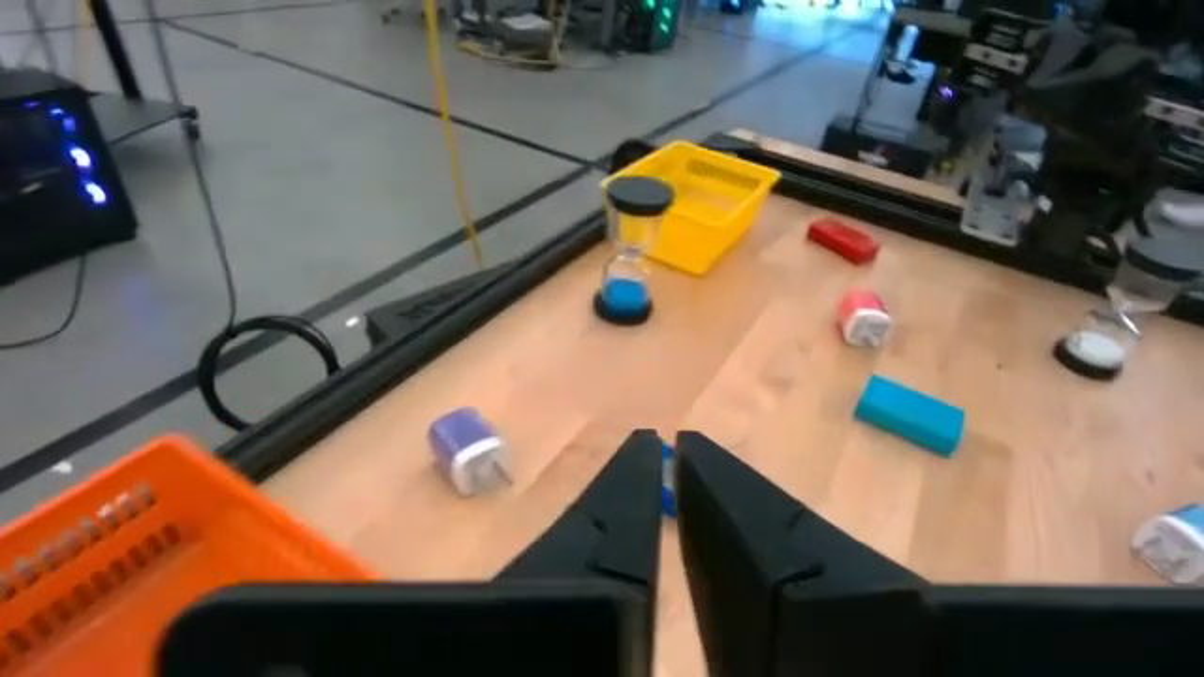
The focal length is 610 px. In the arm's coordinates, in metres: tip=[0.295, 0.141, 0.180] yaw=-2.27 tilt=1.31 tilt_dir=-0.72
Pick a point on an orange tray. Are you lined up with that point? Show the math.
Orange tray: at (164, 533)
Where the gripper would land if it went straight down: below the picture
Offset right in the picture ≈ -0.194 m
Offset up in the picture ≈ 0.092 m
Picture right, in the arm's axes = (cos(yaw), sin(yaw)) = (cos(-2.27), sin(-2.27)) = (-0.644, -0.765)
Picture up, in the arm's axes = (-sin(yaw), cos(yaw)) = (0.765, -0.644)
Move = offset right * picture right + offset up * picture up = -0.194 * (-0.644, -0.765) + 0.092 * (0.765, -0.644) = (0.195, 0.089) m
Target = tip + move = (0.295, 0.141) + (0.195, 0.089) = (0.490, 0.230) m
Length of the move = sqrt(0.195^2 + 0.089^2) = 0.214 m
Lined up (within 0.02 m)? 0.214 >= 0.02, so no
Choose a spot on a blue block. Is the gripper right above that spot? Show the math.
Blue block: at (896, 407)
Where the gripper would land if it went straight down: below the picture
Offset right in the picture ≈ 0.188 m
Offset up in the picture ≈ 0.217 m
Picture right, in the arm's axes = (cos(yaw), sin(yaw)) = (cos(-2.27), sin(-2.27)) = (-0.644, -0.765)
Picture up, in the arm's axes = (-sin(yaw), cos(yaw)) = (0.765, -0.644)
Move = offset right * picture right + offset up * picture up = 0.188 * (-0.644, -0.765) + 0.217 * (0.765, -0.644) = (0.045, -0.284) m
Target = tip + move = (0.295, 0.141) + (0.045, -0.284) = (0.340, -0.143) m
Length of the move = sqrt(0.045^2 + (-0.284)^2) = 0.288 m
Lined up (within 0.02 m)? 0.288 >= 0.02, so no
